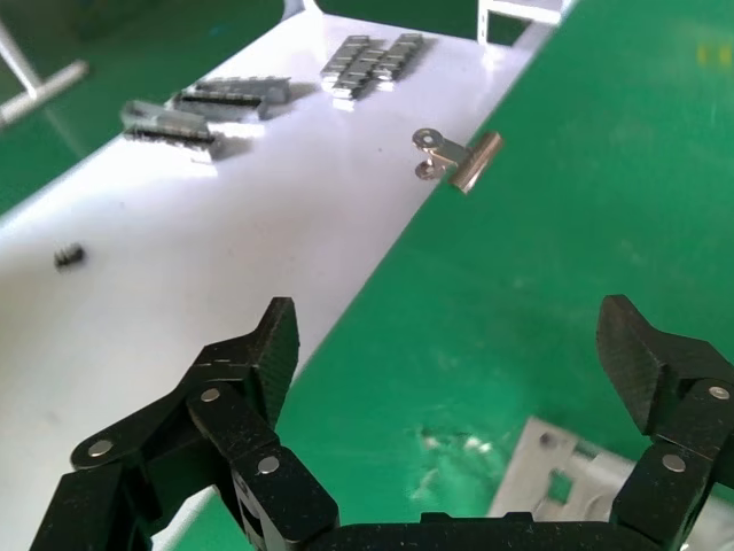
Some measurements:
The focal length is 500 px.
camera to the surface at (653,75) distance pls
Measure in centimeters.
43.2 centimeters
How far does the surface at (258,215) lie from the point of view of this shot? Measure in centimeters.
54.5 centimeters
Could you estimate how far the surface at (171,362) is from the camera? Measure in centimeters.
45.8 centimeters
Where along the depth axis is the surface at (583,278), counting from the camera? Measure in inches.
12.3 inches
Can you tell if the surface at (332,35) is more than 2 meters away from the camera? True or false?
False
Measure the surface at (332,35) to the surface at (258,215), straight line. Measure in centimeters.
37.6 centimeters
